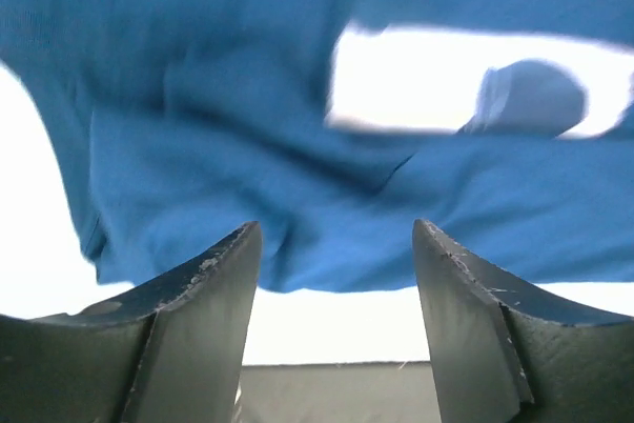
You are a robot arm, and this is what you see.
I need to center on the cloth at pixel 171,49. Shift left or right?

I'm going with left.

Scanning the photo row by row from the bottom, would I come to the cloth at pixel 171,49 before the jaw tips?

No.

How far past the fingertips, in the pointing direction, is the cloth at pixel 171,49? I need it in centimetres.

11.2 cm or so.

